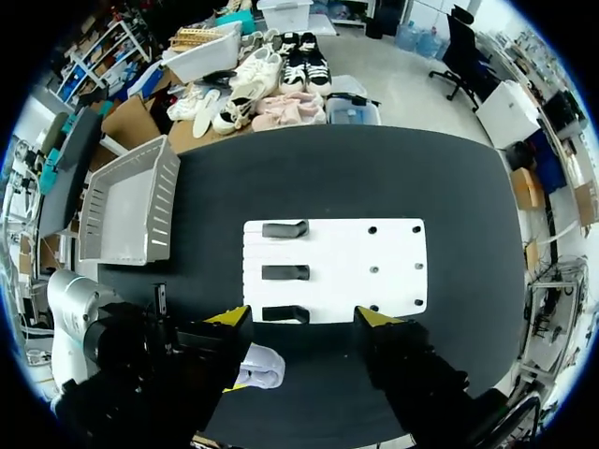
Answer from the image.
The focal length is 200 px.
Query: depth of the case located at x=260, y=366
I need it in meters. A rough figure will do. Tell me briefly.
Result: The depth of the case located at x=260, y=366 is 0.12 meters.
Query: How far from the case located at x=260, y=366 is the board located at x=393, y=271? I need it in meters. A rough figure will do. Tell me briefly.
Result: Going straight from the board located at x=393, y=271 to the case located at x=260, y=366 covers 0.24 meters.
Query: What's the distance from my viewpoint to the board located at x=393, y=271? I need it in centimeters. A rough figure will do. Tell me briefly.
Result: From where the picture was taken, the board located at x=393, y=271 is about 28 centimeters away.
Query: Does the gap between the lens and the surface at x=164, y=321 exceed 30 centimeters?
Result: No.
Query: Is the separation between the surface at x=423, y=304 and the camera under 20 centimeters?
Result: No.
